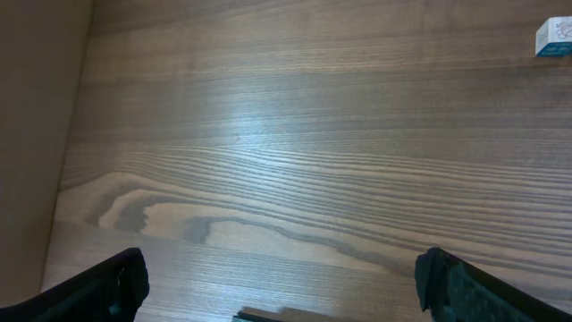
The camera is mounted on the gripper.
(1) What's the distance to the white cube from the camera position (inches)? Just the number.
Solution: 12.7
(2) Which side would I find the white cube on relative to my fingers, left or right?
Solution: right
(3) wrist camera: gripper needs up or down to point at the white cube?
Solution: up
